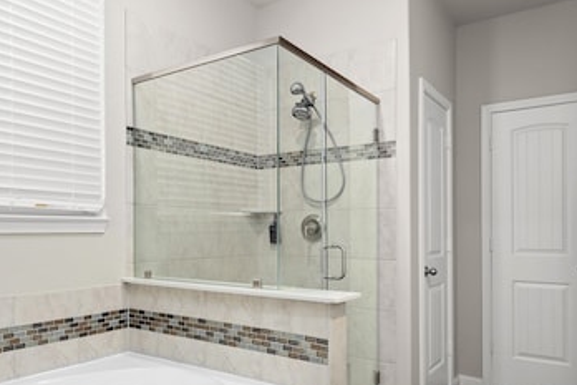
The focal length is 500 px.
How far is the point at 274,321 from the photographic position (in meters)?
1.97

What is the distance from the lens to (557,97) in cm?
357

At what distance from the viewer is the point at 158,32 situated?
2694 mm

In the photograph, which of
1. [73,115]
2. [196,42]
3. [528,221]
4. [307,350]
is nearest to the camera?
[307,350]

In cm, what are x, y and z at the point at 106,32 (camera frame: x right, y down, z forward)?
(-87, -75, 239)

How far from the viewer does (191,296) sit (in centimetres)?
221

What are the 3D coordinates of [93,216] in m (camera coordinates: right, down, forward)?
(-0.90, 0.11, 2.25)

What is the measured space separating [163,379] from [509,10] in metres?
3.34

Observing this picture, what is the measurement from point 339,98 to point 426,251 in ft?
3.73

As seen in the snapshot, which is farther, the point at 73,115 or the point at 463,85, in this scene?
the point at 463,85

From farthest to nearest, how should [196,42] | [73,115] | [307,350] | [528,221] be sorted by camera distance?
[528,221] → [196,42] → [73,115] → [307,350]

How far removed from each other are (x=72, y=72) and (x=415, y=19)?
1.99 metres

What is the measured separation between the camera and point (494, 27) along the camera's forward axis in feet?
12.6

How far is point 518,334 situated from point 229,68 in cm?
271

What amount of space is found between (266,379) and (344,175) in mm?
1254

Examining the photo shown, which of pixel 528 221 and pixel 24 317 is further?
pixel 528 221

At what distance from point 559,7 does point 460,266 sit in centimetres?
186

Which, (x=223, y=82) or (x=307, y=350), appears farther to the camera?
(x=223, y=82)

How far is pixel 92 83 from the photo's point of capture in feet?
7.52

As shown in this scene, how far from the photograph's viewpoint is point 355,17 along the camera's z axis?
10.5ft

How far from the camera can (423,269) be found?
3.09 m

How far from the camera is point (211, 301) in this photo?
214 cm

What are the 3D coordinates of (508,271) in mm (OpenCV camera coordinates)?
(1531, 566, 3646)
